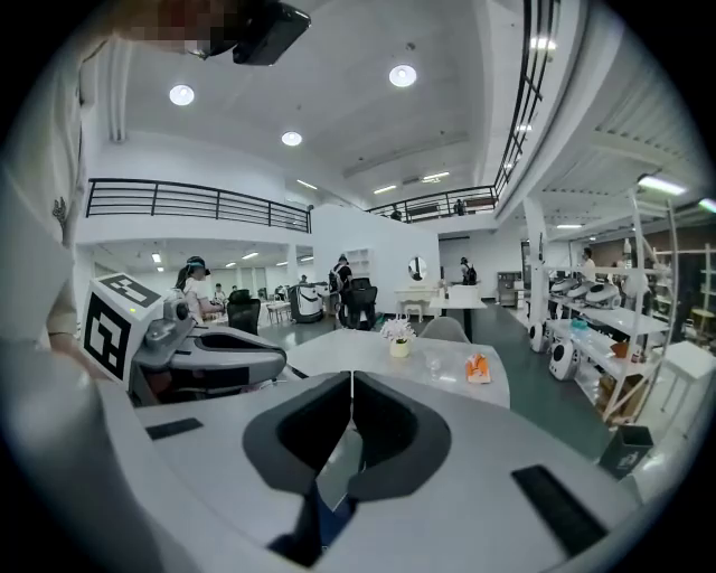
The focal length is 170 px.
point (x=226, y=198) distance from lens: 3.39 meters
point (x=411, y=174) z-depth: 6.70 meters
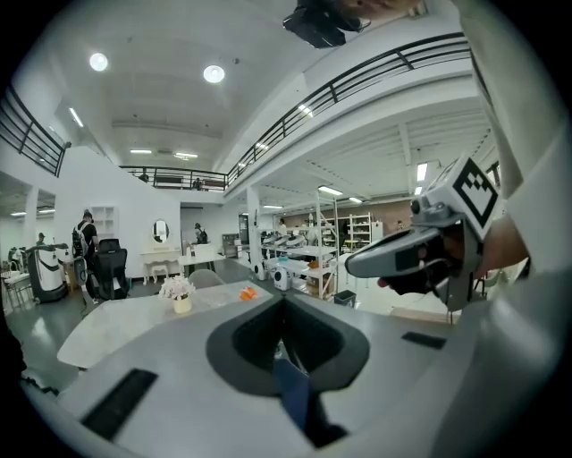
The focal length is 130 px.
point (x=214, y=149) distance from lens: 6.50 meters
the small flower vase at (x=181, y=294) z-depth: 0.56 meters
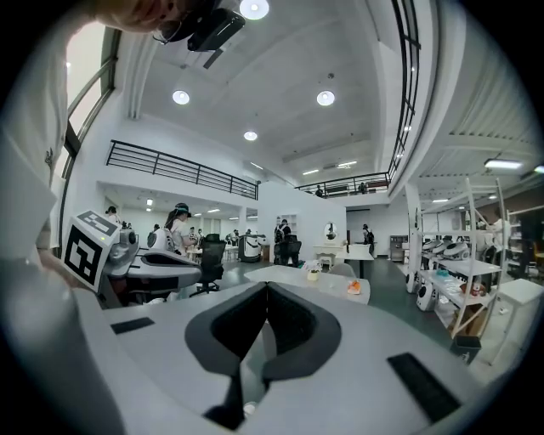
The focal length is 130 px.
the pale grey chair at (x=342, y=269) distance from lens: 1.48 meters
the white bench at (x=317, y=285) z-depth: 1.02 meters
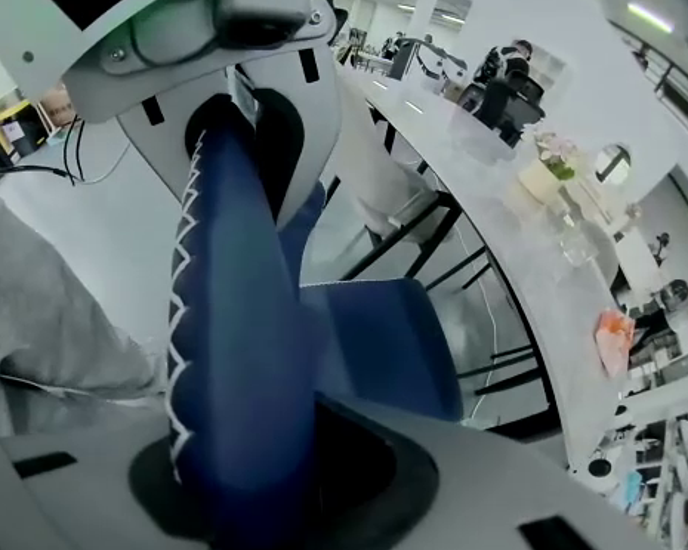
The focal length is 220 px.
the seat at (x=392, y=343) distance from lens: 0.50 meters
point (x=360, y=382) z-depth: 0.42 meters
